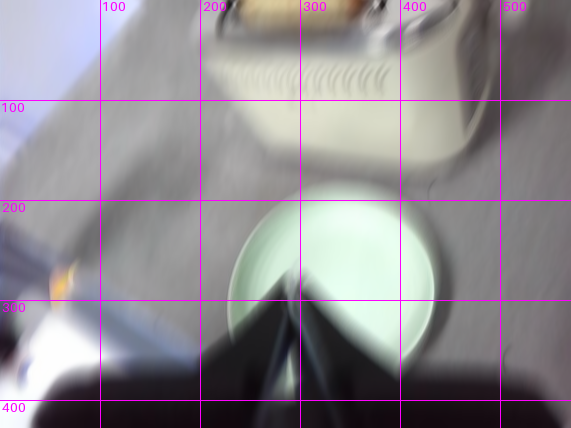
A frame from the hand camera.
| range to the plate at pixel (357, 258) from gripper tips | 27.4 centimeters. |
